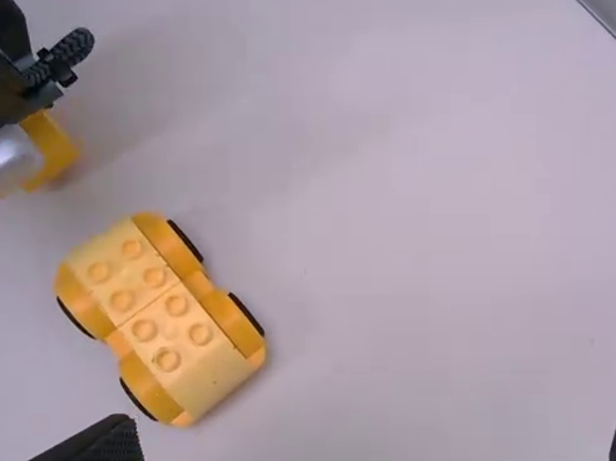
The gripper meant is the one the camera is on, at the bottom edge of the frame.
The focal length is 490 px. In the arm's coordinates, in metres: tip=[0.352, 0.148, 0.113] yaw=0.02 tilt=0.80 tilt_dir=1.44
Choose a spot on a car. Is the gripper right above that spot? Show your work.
Car: at (134, 288)
Where the gripper would land: (330, 437)
Error right in the picture ≈ -0.085 m
Error up in the picture ≈ 0.059 m
Picture right, in the arm's axes = (cos(yaw), sin(yaw)) = (cos(0.02), sin(0.02)) = (1.000, 0.020)
Picture up, in the arm's axes = (-sin(yaw), cos(yaw)) = (-0.020, 1.000)
Move = error right × picture right + error up × picture up = -0.085 × (1.000, 0.020) + 0.059 × (-0.020, 1.000) = (-0.086, 0.057) m
New position = tip + move = (0.352, 0.148) + (-0.086, 0.057) = (0.266, 0.205) m
Distance to move = √((-0.086)² + 0.057²) = 0.103 m
Lined up (within 0.02 m)? 0.103 ≥ 0.02, so no
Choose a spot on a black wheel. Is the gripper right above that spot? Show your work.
Black wheel: at (190, 244)
Where the gripper would land: (330, 437)
Error right in the picture ≈ -0.072 m
Error up in the picture ≈ 0.090 m
Picture right, in the arm's axes = (cos(yaw), sin(yaw)) = (cos(0.02), sin(0.02)) = (1.000, 0.020)
Picture up, in the arm's axes = (-sin(yaw), cos(yaw)) = (-0.020, 1.000)
Move = error right × picture right + error up × picture up = -0.072 × (1.000, 0.020) + 0.090 × (-0.020, 1.000) = (-0.074, 0.089) m
New position = tip + move = (0.352, 0.148) + (-0.074, 0.089) = (0.278, 0.237) m
Distance to move = √((-0.074)² + 0.089²) = 0.116 m
Lined up (within 0.02 m)? 0.116 ≥ 0.02, so no
